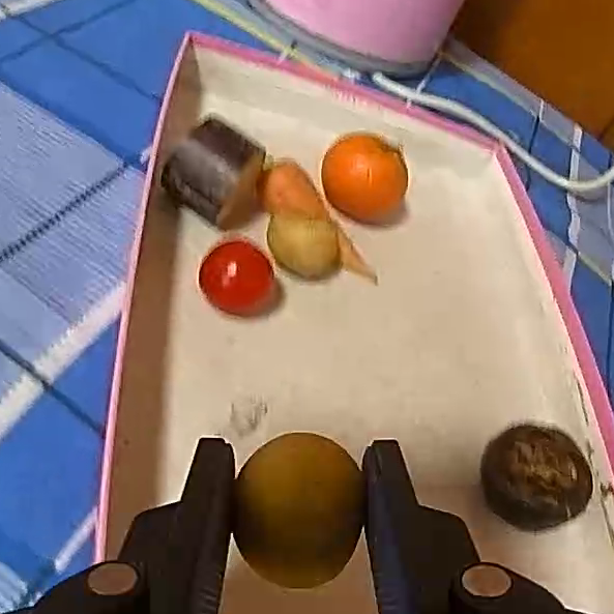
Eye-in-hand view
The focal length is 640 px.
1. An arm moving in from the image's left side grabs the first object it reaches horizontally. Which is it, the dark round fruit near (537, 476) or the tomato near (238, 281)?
The tomato
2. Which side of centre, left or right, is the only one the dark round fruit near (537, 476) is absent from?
Left
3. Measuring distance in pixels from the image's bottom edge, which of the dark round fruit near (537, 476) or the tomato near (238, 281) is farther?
The tomato
